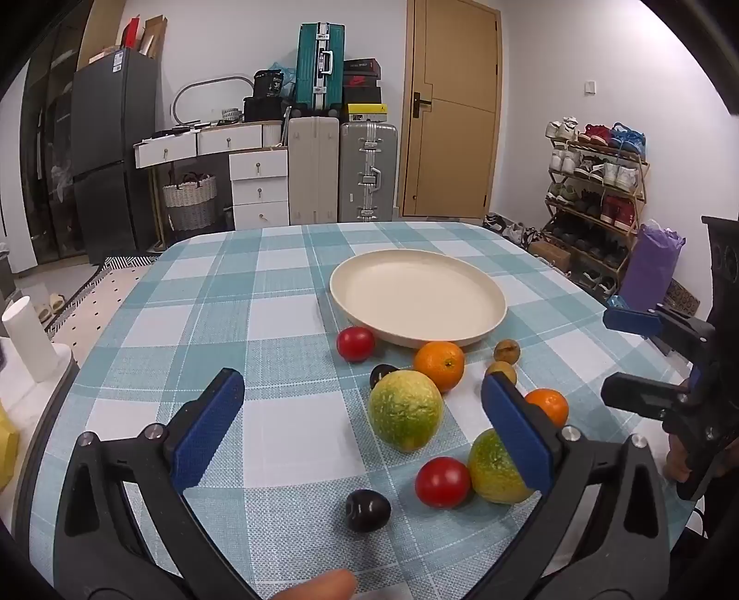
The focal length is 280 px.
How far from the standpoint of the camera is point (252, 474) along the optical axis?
5.50 inches

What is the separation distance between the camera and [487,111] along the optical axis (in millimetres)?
1930

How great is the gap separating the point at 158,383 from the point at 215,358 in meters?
0.061

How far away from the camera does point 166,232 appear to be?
1579 mm

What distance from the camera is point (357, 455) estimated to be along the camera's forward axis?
16.0cm

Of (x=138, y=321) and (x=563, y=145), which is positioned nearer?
(x=138, y=321)

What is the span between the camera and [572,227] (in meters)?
1.422

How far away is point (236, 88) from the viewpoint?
1434 millimetres

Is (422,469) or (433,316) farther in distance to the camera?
(433,316)

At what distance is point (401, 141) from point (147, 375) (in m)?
2.225

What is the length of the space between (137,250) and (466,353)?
6.507ft

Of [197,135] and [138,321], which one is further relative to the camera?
[197,135]

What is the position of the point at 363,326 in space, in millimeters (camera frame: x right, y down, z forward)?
(2, 32, 243)

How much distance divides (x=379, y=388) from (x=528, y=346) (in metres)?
0.189

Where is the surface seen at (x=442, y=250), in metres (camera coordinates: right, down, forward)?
(0.139, -0.066, 0.473)

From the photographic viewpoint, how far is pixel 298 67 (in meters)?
1.234

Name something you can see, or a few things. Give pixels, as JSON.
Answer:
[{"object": "white cylinder", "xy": [28, 337]}, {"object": "empty cream plate", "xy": [340, 296]}]

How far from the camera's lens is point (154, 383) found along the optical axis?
18.7 centimetres
